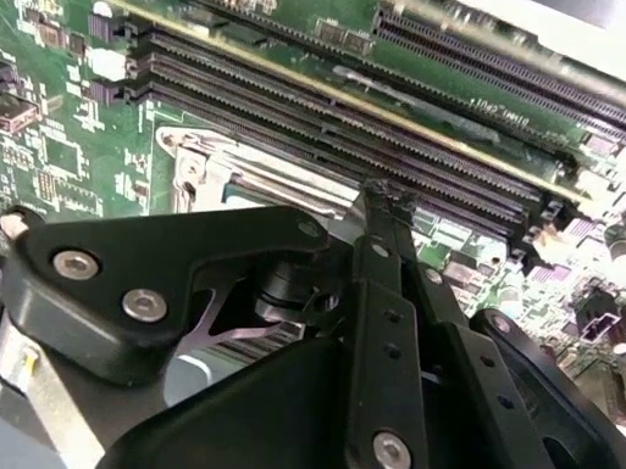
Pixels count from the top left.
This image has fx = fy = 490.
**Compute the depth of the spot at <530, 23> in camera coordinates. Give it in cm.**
6.3

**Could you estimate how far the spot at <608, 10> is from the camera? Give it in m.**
0.060

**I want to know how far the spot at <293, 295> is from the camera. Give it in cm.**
11.1

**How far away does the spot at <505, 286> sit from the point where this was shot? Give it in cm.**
17.6

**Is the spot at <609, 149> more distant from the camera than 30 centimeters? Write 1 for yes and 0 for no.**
0

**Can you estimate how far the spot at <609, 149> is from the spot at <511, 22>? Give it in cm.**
9.4

